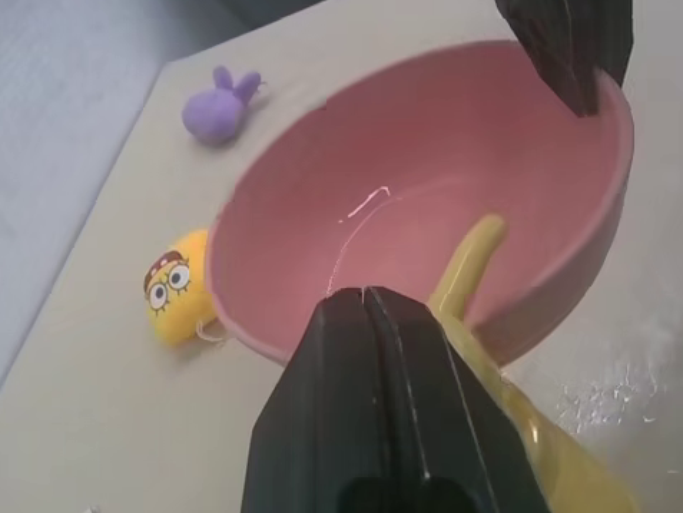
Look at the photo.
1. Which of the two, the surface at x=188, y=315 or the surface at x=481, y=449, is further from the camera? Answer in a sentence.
Between the surface at x=188, y=315 and the surface at x=481, y=449, the one lying at greater depth is the surface at x=188, y=315.
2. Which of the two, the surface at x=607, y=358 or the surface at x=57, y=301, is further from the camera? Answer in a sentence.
Between the surface at x=607, y=358 and the surface at x=57, y=301, the one lying at greater depth is the surface at x=57, y=301.
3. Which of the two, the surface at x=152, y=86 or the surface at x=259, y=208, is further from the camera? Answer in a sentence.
Between the surface at x=152, y=86 and the surface at x=259, y=208, the one lying at greater depth is the surface at x=152, y=86.
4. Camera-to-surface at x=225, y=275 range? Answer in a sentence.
The depth of the surface at x=225, y=275 is 200 mm.
